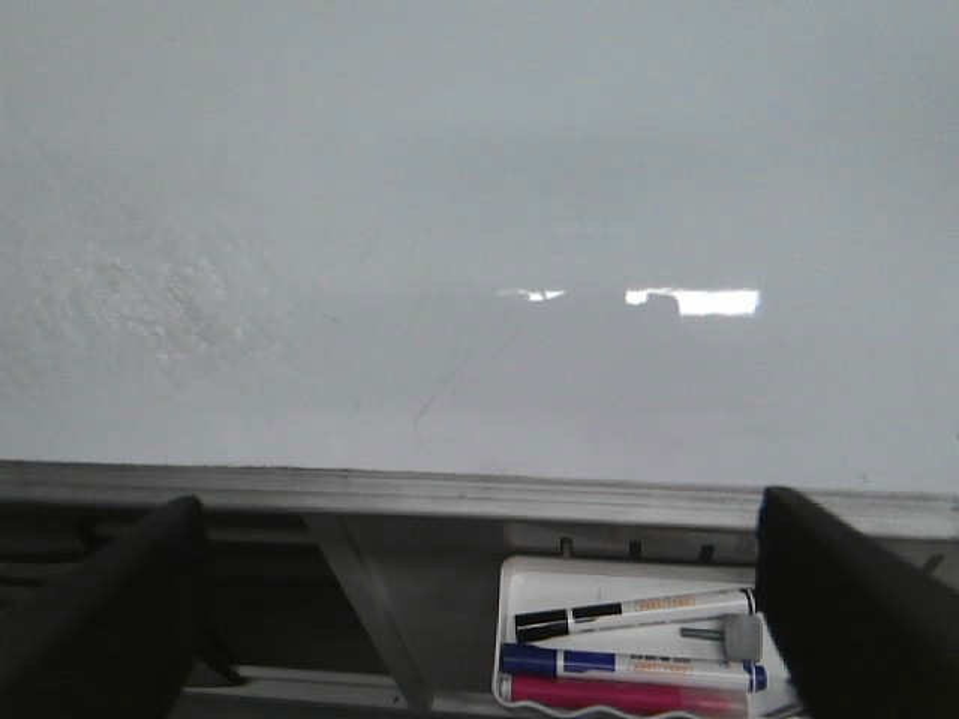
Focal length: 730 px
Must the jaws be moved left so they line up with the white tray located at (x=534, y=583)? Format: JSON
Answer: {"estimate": false}
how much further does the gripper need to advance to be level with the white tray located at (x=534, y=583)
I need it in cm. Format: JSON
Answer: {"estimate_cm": 25.8}
